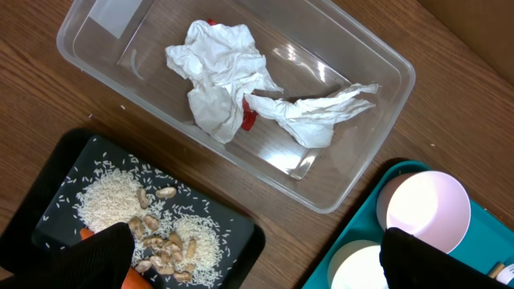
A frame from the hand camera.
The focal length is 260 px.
Question: How far does the arm still need to advance before the fingertips are even with the pink bowl at pixel (423, 205) (metres)? Roughly is fine.
Answer: 0.23 metres

Question: What lateral offset do the fingertips have to make up to be aligned with the black tray at pixel (43, 224) (metres)? Roughly is fine.
Answer: left: 0.27 metres

Question: Looking at this frame, should the TCP go left to align with the pink bowl at pixel (423, 205)? Yes or no?
Answer: no

